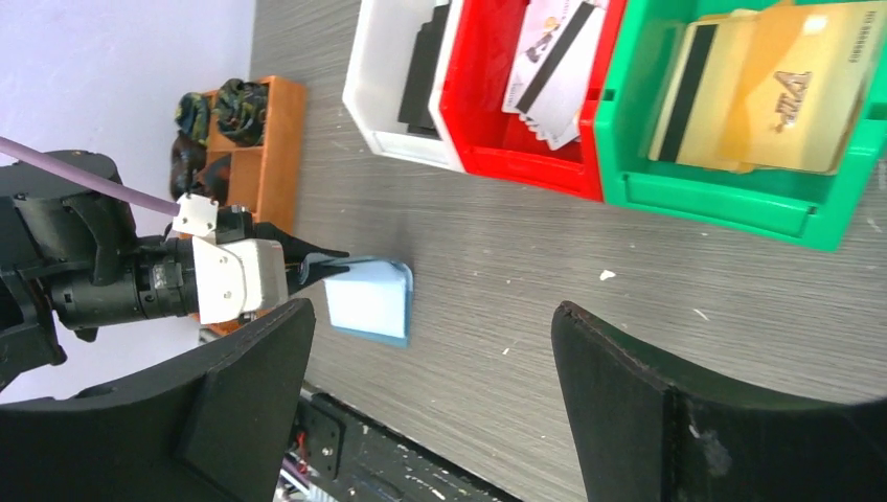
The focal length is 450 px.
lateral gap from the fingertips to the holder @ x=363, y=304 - 75 mm to the left
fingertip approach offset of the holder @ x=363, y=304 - 185 mm
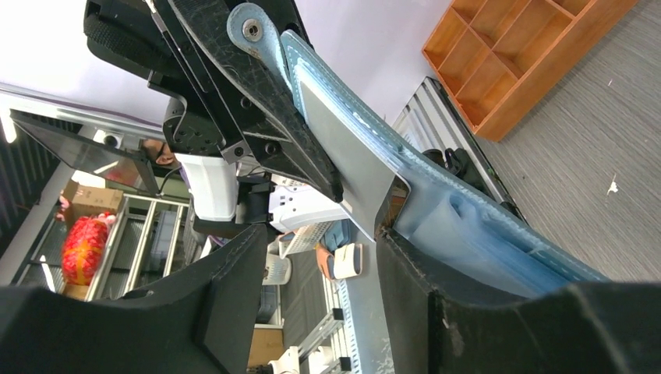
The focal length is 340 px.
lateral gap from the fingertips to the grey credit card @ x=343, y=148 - 9 mm to the right
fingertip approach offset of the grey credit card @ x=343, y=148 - 9 mm
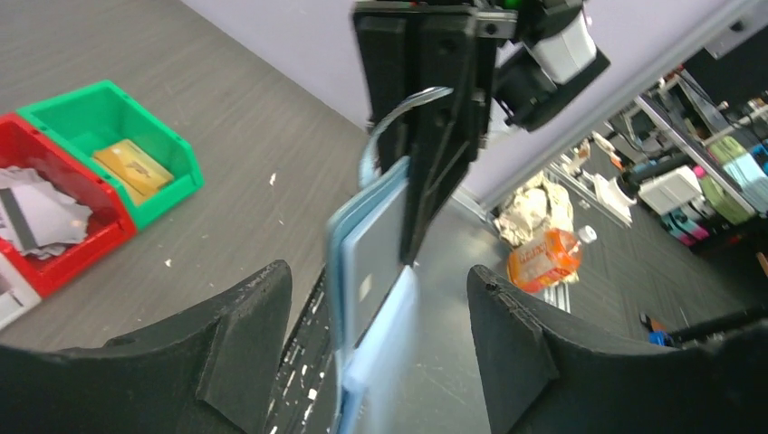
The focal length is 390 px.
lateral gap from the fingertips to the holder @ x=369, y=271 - 3 mm to the left
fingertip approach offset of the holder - 7 mm
